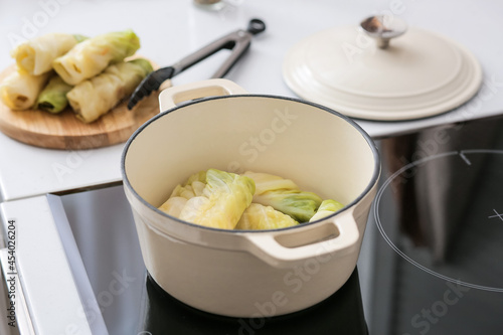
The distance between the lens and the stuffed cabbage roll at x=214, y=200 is 863 millimeters.
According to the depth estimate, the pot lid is 1152 millimeters from the camera.
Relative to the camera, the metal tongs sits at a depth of 1215 millimeters.
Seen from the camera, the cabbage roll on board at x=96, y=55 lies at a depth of 1145 millimeters.
